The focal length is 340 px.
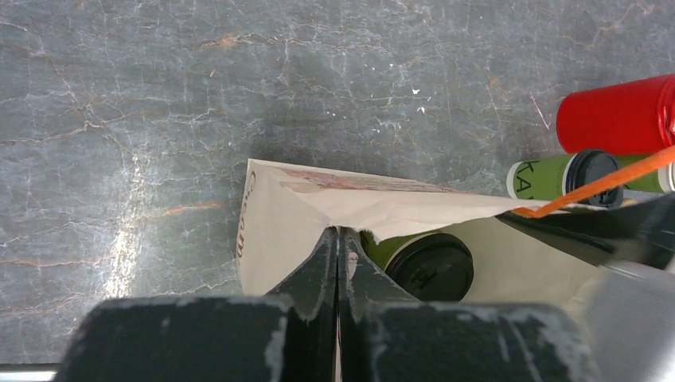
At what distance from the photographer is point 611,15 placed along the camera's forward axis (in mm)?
591

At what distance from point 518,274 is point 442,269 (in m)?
0.059

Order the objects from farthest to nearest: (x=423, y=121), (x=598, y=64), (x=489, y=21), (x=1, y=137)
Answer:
1. (x=598, y=64)
2. (x=489, y=21)
3. (x=423, y=121)
4. (x=1, y=137)

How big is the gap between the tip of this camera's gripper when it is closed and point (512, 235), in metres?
0.197

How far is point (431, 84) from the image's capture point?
1.480 ft

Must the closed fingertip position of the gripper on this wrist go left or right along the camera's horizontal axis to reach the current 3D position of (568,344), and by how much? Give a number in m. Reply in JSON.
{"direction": "right", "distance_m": 0.023}

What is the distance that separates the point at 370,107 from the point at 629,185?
45.8 centimetres

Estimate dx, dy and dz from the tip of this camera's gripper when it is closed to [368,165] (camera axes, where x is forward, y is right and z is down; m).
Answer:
(0.274, 0.034, -0.051)

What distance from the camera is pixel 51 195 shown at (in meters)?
0.302

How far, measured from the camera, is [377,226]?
0.133 metres

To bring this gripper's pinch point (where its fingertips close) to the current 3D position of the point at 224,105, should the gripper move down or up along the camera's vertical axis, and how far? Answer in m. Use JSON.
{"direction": "up", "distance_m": 0.108}

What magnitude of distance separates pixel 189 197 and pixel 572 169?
438 millimetres

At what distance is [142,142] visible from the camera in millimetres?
327

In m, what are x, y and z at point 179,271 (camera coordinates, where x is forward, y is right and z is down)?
(0.346, -0.165, 0.080)

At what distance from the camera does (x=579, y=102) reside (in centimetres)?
52.7

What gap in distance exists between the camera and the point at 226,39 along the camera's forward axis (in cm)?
35.1

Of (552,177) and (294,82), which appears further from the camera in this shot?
(552,177)

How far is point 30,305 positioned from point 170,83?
0.767 feet

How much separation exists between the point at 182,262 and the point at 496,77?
47.5cm

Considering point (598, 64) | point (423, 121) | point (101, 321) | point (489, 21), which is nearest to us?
point (101, 321)

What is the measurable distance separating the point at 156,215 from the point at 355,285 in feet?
1.022

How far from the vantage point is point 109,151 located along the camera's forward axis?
0.317 m

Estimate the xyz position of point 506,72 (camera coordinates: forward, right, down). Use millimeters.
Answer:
(502, 240, -176)

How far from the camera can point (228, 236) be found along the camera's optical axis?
1.189ft

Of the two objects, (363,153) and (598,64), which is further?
(598,64)

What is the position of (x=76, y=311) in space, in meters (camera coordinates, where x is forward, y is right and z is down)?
(0.314, -0.245, 0.110)

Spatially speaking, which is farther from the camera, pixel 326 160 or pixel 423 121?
pixel 423 121
